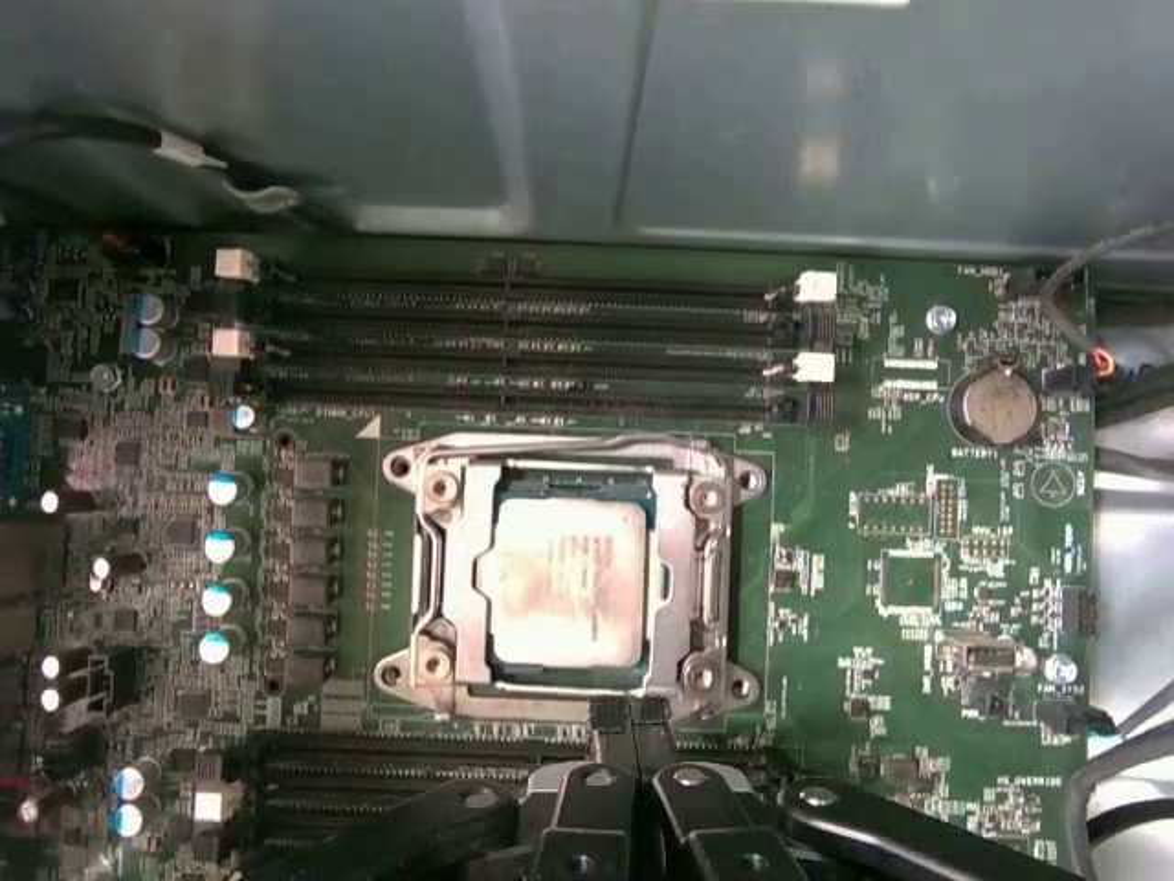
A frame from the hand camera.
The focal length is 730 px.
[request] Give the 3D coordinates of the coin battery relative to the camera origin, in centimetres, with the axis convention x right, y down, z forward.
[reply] 11.1, -1.3, 19.3
